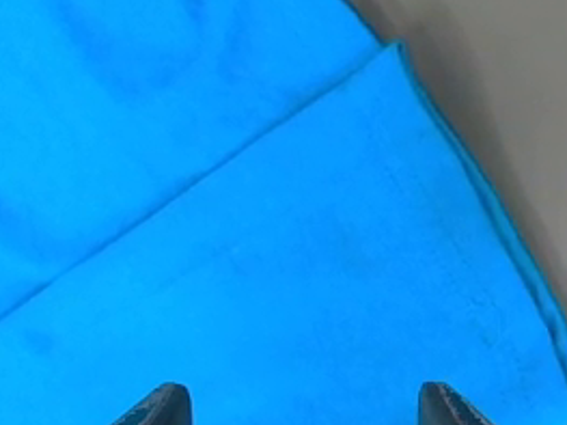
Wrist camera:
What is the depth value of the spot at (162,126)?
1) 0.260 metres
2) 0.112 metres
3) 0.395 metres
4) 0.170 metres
1
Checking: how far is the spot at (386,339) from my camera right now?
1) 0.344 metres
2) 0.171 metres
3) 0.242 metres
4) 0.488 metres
3
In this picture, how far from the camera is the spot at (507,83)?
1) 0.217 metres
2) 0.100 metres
1
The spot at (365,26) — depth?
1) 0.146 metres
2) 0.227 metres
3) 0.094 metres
2
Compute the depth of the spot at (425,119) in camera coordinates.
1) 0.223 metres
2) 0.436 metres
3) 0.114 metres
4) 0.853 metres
1
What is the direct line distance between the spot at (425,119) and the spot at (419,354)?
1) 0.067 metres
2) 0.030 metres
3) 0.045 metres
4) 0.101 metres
1
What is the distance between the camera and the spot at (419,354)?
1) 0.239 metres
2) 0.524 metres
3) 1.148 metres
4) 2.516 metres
1
